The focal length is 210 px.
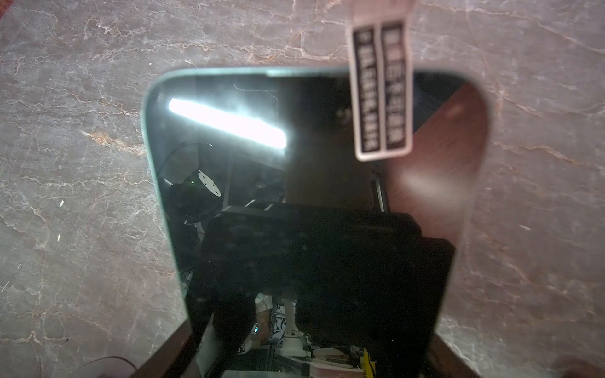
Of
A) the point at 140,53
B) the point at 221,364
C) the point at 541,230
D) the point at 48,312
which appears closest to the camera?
the point at 221,364

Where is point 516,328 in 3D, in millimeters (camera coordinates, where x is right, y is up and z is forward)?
(139, -87, 136)

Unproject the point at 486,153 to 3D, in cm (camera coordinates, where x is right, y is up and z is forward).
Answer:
(14.2, 2.1, 16.1)

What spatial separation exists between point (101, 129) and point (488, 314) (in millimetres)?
351

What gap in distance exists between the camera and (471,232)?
15.1 centimetres

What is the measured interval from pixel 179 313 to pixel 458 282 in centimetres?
20.4

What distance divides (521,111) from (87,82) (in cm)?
40.2

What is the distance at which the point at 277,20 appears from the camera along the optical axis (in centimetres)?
21.2

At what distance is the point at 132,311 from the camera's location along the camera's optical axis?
0.17 m

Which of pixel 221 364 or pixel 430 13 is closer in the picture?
pixel 221 364

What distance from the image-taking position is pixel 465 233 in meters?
0.15

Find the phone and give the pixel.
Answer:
(311, 196)

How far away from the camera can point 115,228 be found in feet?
0.60

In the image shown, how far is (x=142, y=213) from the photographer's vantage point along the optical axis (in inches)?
7.26

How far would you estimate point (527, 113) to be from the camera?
0.16 metres

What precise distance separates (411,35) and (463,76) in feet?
0.18

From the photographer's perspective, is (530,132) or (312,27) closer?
(530,132)

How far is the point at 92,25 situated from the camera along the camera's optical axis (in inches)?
9.49
